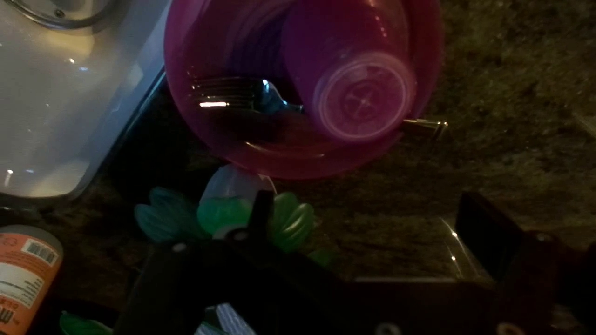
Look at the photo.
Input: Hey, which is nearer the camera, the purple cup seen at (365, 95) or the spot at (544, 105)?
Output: The purple cup seen at (365, 95).
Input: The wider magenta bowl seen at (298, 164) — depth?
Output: 0.288 meters.
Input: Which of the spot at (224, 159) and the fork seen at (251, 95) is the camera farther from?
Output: The spot at (224, 159).
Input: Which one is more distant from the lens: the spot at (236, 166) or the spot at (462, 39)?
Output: The spot at (236, 166).
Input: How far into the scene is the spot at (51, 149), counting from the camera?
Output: 0.317 meters.
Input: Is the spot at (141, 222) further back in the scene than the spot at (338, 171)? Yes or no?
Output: No.
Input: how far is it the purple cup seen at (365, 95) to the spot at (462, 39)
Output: 0.125 meters.
